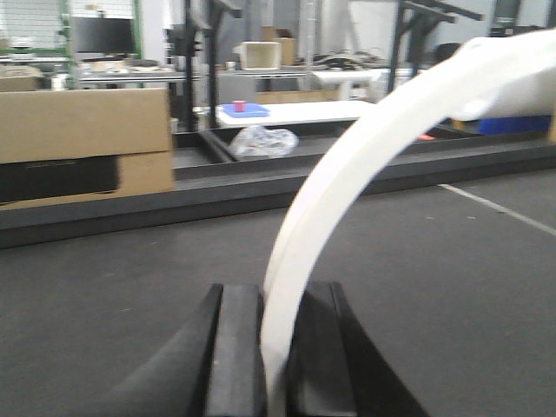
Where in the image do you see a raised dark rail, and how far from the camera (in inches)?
x=174, y=195, 37.5 inches

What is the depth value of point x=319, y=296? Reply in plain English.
It's about 4.1 inches away.

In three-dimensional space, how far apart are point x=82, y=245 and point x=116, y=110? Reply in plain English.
About 11.6 inches, straight-line.

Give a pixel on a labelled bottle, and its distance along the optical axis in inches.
I can't tell, because I don't see any labelled bottle.

